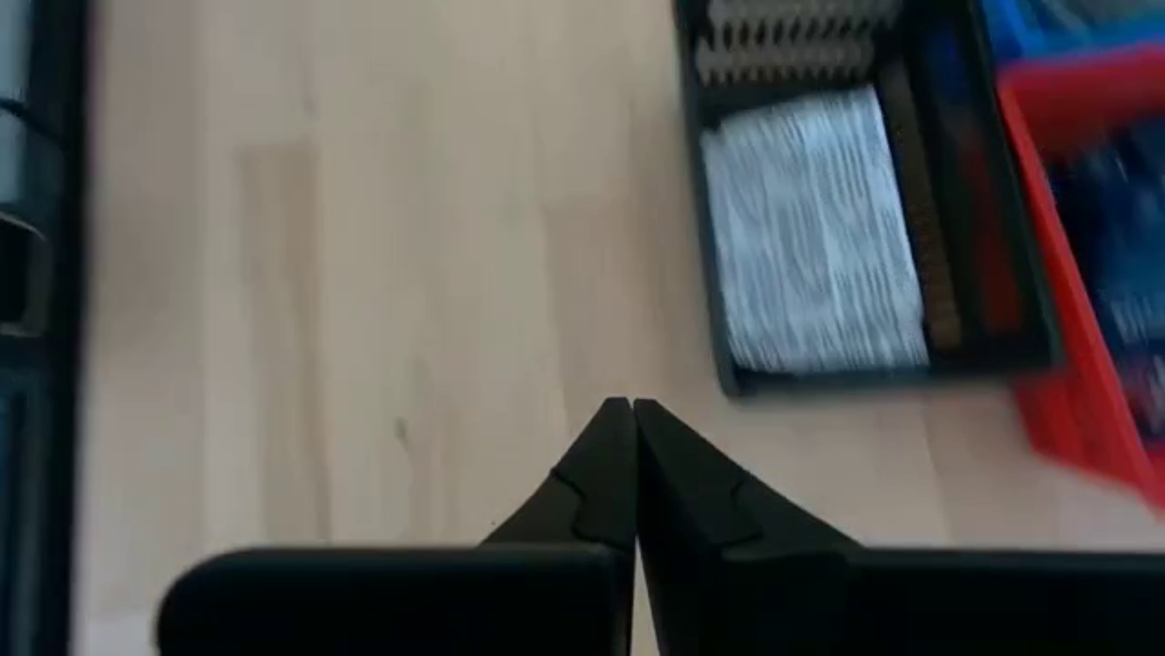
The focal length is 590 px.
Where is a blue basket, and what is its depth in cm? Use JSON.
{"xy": [1025, 39], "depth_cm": 20.3}
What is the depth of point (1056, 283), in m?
0.190
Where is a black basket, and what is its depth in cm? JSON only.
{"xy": [992, 334], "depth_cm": 20.5}
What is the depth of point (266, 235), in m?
0.243
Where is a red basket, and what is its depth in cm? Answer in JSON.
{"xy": [1069, 99], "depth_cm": 21.5}
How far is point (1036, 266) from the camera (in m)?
0.192
